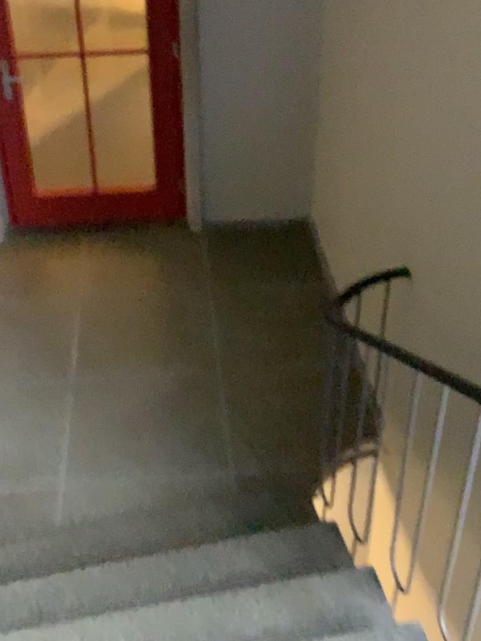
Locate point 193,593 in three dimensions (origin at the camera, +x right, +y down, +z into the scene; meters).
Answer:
(-0.15, 0.88, 2.92)

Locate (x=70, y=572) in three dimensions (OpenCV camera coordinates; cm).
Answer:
(-60, 88, 316)

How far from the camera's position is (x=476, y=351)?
274cm

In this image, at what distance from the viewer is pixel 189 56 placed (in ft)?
15.7

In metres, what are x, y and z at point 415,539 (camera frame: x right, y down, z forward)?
(0.65, 0.82, 3.40)

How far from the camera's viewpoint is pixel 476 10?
2519 mm

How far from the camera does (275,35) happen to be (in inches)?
186

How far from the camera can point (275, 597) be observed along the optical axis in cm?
286

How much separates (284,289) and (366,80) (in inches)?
55.8

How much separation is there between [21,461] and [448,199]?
2.15 meters

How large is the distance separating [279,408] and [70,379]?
1.03 meters

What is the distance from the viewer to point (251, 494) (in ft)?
11.9

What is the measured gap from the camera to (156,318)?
4712 millimetres

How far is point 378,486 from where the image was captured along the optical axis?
3.52m

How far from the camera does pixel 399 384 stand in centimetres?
345
